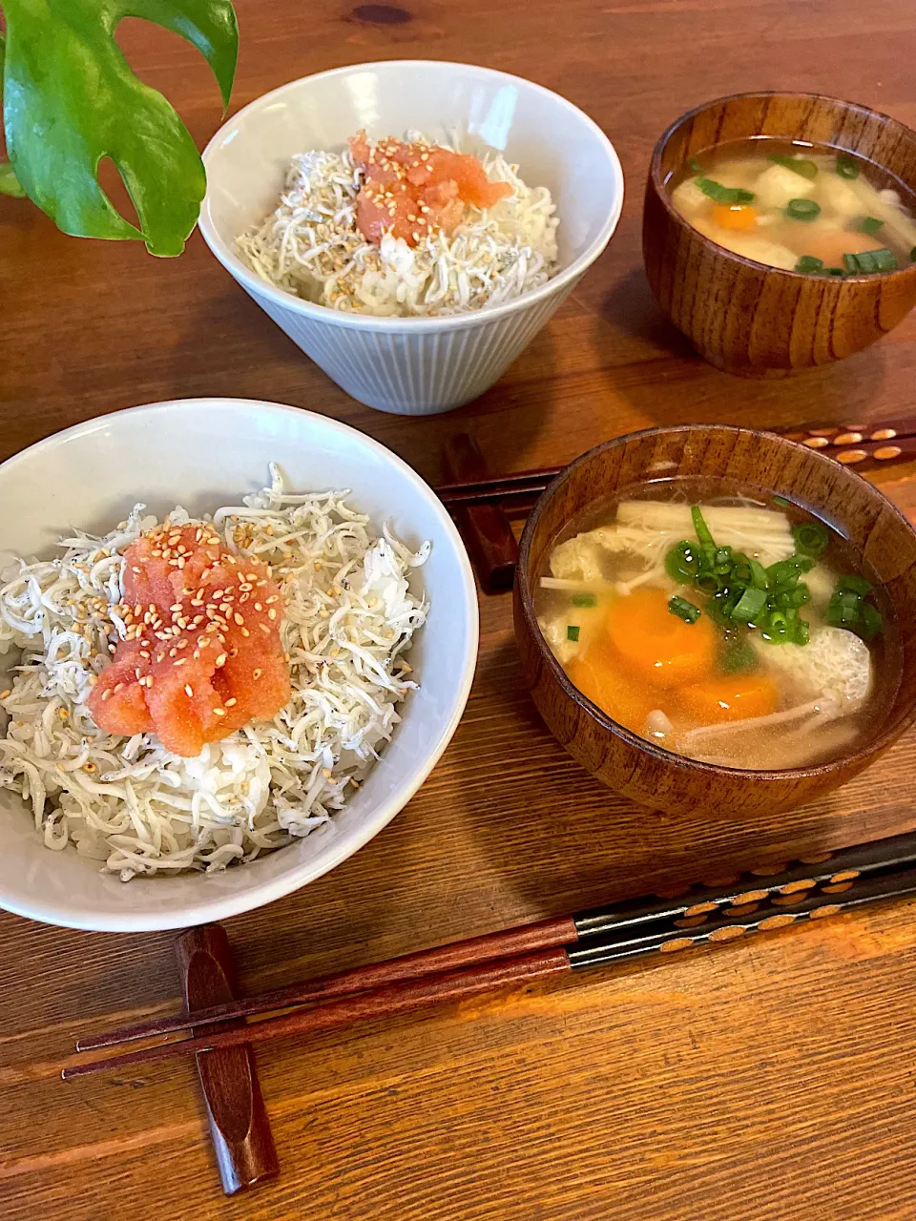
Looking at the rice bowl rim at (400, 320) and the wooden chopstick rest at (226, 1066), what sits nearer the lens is the wooden chopstick rest.
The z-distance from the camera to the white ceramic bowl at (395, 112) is 18 in.
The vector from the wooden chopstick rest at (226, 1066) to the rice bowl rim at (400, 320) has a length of 8 in.
